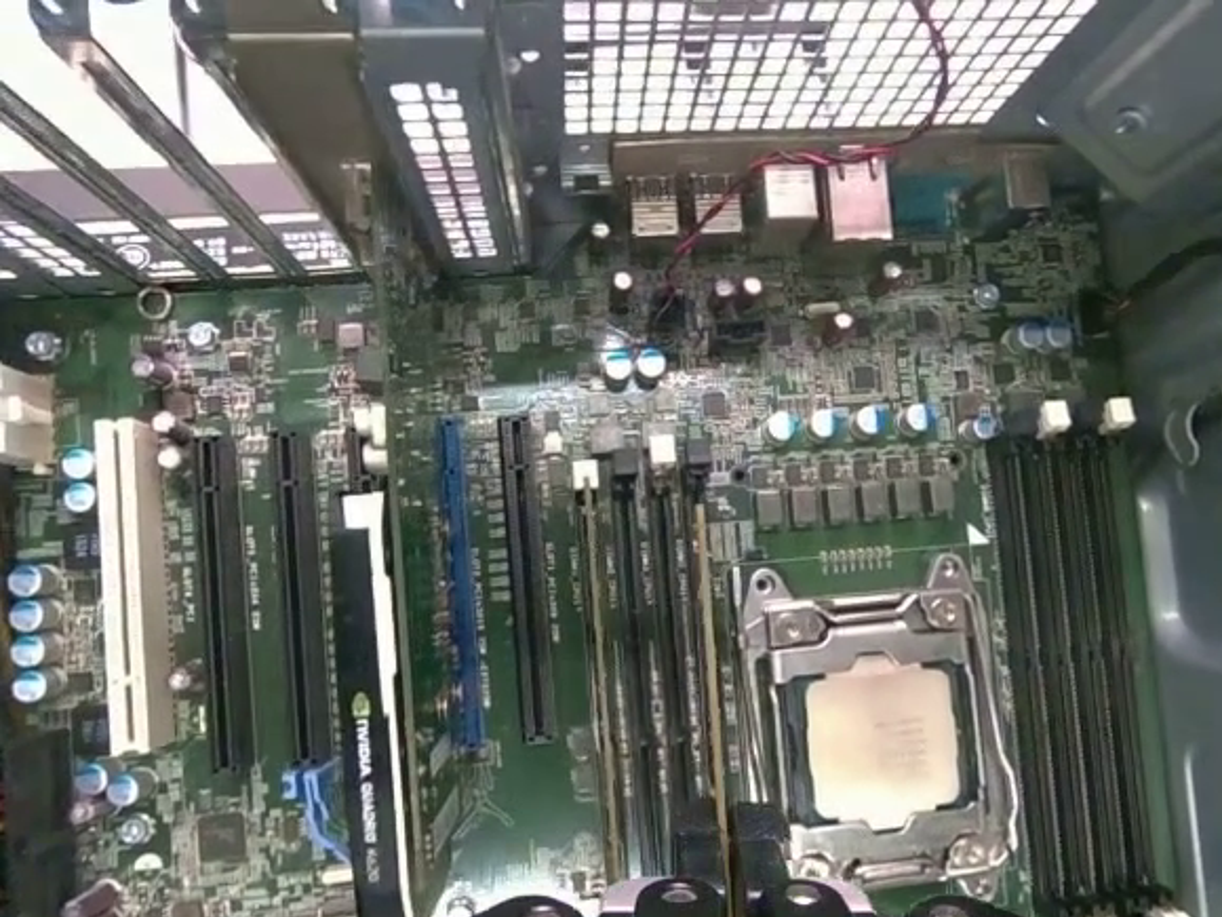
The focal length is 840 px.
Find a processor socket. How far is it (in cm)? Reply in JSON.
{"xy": [873, 736], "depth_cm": 23.6}
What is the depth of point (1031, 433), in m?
0.243
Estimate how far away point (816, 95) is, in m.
0.198
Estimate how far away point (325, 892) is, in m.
0.224
